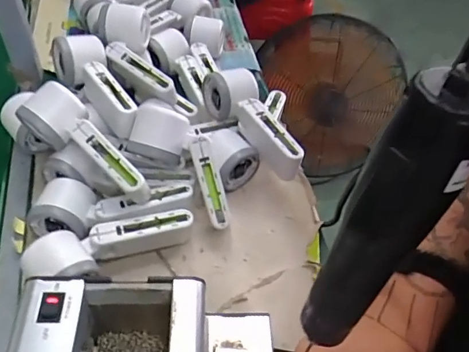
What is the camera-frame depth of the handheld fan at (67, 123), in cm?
46.6
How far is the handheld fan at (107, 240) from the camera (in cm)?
44.9
